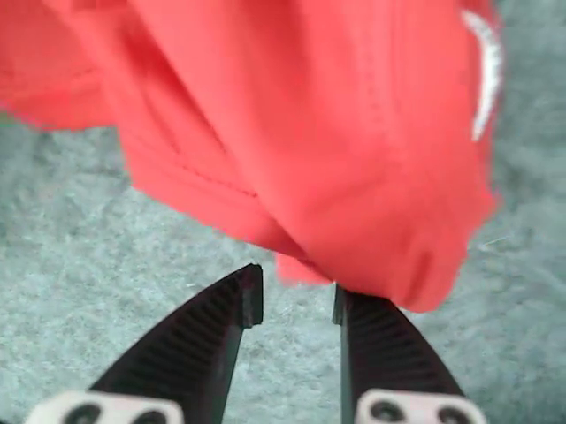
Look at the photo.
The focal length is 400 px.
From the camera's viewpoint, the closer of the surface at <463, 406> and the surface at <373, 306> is the surface at <463, 406>.
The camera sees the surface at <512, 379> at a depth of 7.5 inches.
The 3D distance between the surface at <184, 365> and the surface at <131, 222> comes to 3.1 inches.
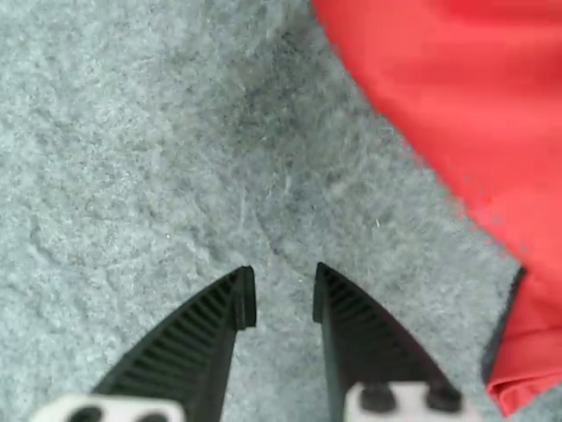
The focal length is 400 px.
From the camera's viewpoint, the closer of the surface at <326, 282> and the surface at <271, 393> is the surface at <326, 282>.
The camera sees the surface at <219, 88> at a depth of 6.7 inches.
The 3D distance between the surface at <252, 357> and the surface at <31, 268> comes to 4.5 inches.
